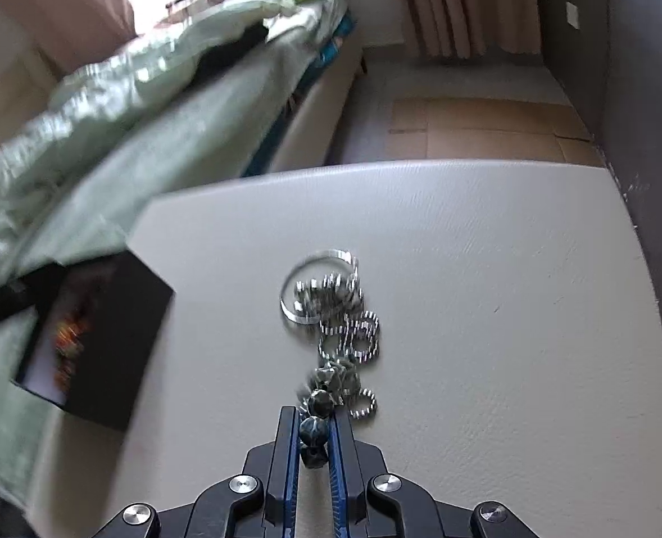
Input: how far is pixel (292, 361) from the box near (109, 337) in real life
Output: about 12.7 cm
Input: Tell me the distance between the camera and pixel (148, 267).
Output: about 23.0 cm
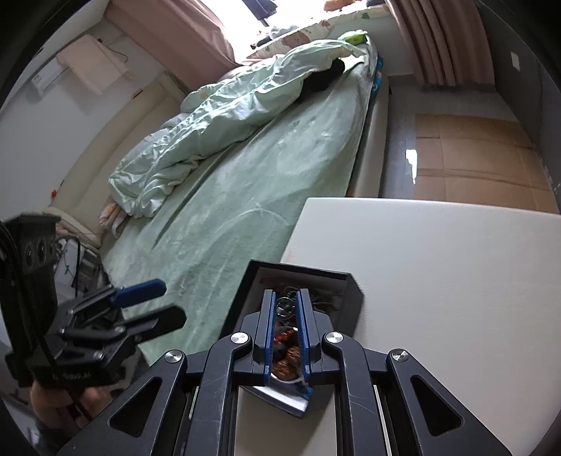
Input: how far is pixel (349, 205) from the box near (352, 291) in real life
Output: about 13.5 cm
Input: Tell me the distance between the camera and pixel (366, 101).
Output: about 55.7 cm
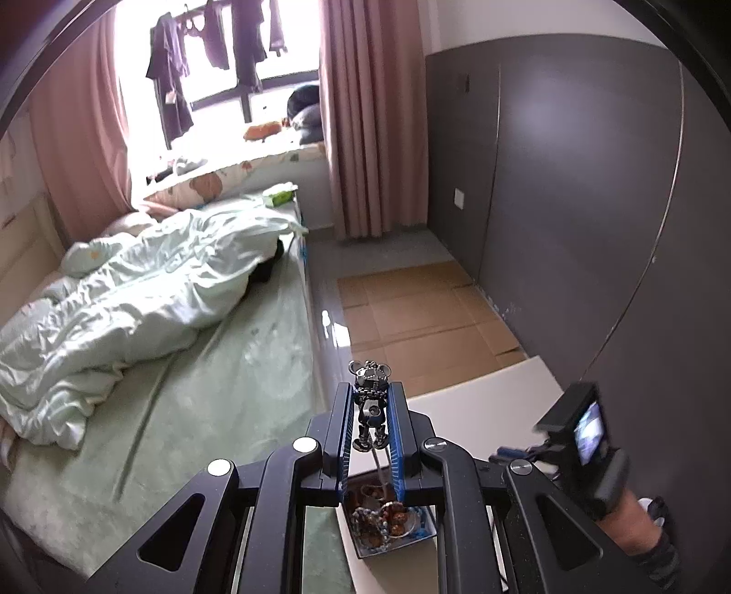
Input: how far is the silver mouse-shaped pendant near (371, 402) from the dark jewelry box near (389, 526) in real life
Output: about 28.0 cm
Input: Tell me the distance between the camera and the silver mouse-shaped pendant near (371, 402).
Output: about 11.7 cm
